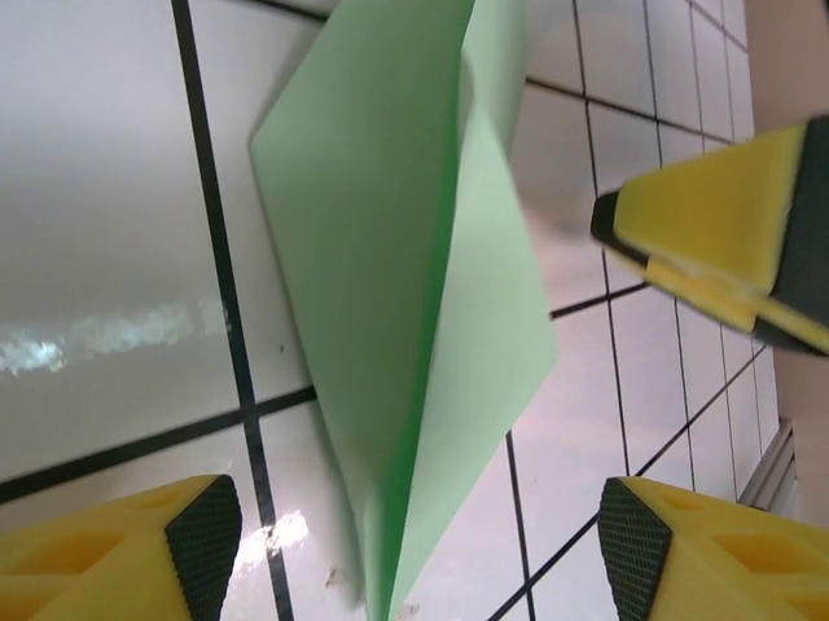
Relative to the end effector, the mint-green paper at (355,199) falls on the left.
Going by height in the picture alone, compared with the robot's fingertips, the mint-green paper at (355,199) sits higher.
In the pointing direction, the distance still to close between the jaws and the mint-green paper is 5.1 centimetres.
